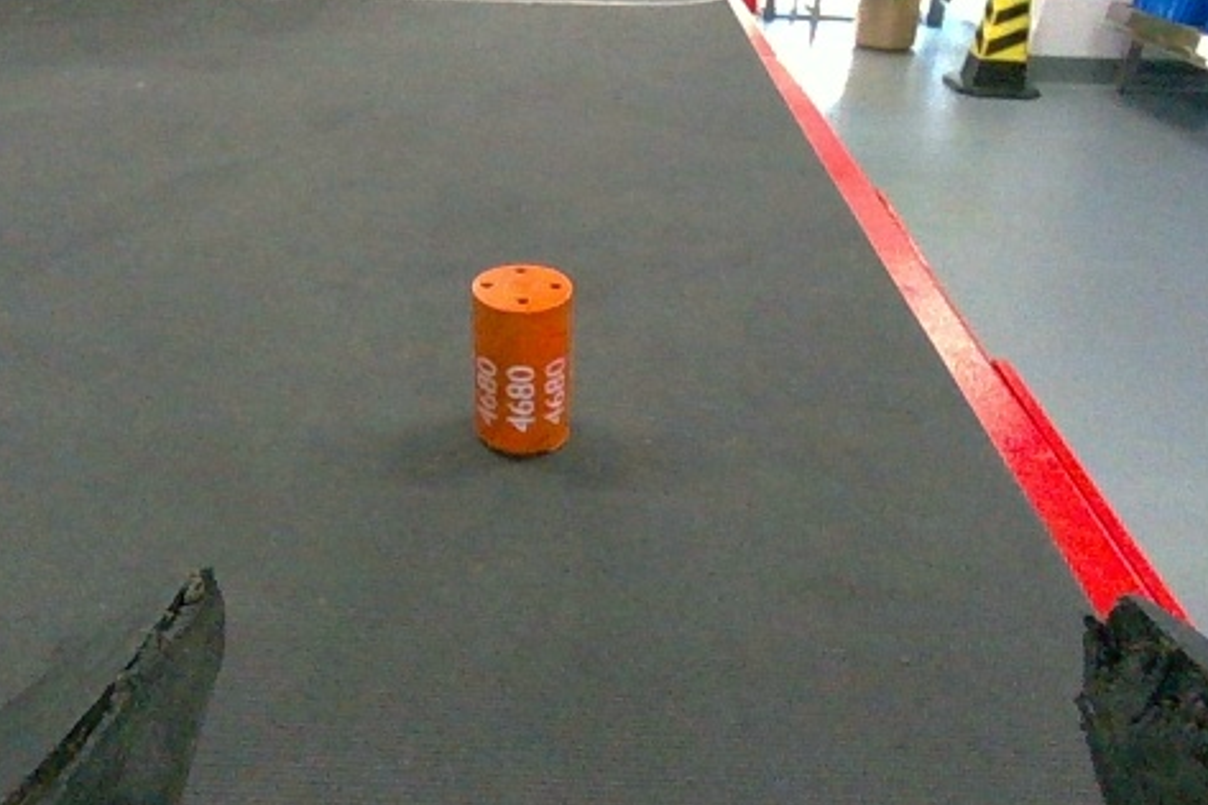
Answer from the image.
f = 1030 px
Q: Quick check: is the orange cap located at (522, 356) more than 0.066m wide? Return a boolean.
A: False
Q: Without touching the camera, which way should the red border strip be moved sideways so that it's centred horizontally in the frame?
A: Left.
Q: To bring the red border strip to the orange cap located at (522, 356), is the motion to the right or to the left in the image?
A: Left.
